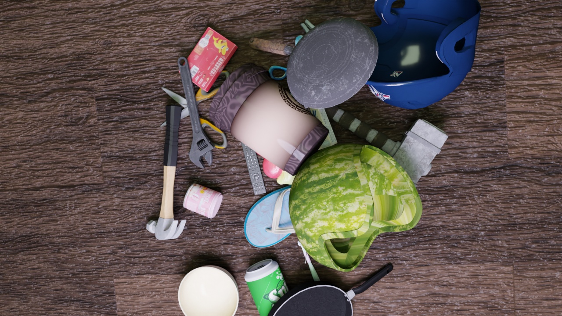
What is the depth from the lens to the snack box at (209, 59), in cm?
97.8
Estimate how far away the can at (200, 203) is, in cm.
99.2
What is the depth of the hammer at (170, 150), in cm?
98.5
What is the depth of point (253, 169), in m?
0.996
